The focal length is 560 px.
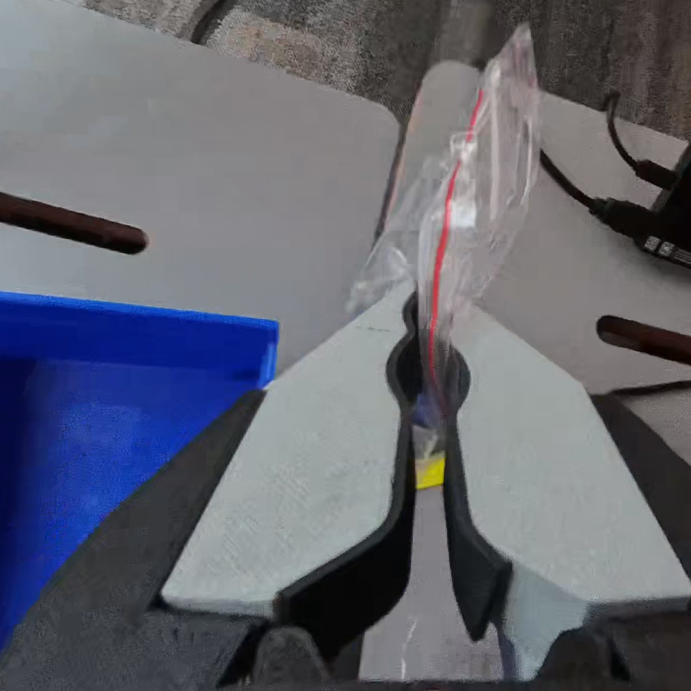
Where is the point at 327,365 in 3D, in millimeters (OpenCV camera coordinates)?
(-2, 3, 104)

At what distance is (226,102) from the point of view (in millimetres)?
445

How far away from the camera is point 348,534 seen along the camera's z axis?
7.3 centimetres

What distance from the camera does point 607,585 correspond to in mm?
62

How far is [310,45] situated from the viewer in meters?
1.246

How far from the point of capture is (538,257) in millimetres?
364

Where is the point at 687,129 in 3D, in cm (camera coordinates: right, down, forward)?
(85.7, -54.1, 127.4)

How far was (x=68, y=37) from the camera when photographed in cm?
44.5

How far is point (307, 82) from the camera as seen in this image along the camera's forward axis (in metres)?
0.456

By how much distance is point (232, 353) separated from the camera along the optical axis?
1.175 feet

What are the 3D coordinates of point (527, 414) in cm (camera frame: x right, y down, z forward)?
(3.0, 1.1, 8.8)

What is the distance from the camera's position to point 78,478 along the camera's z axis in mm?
377
